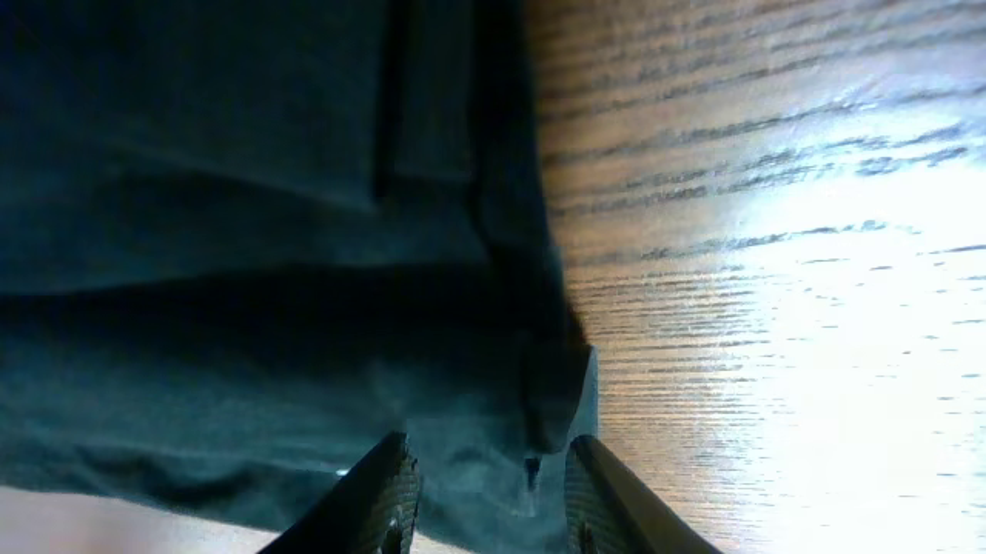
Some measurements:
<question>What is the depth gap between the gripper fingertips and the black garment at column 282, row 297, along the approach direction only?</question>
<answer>1.6 centimetres along the approach axis.</answer>
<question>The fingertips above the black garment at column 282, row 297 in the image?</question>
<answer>No.</answer>
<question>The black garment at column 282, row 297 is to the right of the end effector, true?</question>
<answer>No.</answer>
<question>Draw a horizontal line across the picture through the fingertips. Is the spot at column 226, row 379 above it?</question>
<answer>Yes.</answer>
